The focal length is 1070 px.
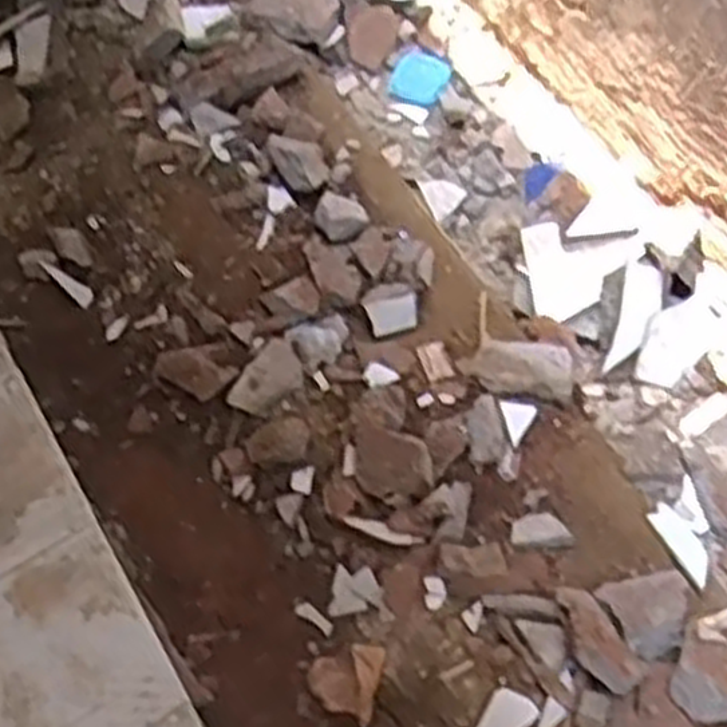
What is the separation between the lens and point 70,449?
1617 mm

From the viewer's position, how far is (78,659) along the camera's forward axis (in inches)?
53.99

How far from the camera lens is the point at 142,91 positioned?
1856 mm

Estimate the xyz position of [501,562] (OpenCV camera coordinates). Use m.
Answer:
(0.186, 0.269, 1.427)

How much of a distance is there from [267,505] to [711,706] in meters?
0.649

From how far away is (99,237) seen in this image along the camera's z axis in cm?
175.7

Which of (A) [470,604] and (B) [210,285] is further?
(B) [210,285]

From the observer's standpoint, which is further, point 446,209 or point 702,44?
point 446,209

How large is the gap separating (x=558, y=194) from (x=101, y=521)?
0.857m

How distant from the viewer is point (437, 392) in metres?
1.570

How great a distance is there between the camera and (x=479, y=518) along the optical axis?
1.471 m

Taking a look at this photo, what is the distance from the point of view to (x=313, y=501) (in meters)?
1.489

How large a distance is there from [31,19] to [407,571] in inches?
47.93

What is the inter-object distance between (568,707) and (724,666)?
0.666 ft

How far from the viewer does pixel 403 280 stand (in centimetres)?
162.6

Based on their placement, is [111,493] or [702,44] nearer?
[702,44]

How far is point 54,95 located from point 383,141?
0.578 metres

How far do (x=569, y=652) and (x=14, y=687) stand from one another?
721 millimetres

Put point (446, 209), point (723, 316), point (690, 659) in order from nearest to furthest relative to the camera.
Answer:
point (690, 659)
point (723, 316)
point (446, 209)

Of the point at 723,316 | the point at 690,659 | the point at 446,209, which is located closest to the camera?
the point at 690,659

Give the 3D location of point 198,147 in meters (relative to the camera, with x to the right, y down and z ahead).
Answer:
(-0.271, -0.353, 1.790)

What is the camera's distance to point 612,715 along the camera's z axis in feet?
4.379

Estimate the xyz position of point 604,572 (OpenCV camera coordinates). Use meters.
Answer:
(0.326, 0.283, 1.432)
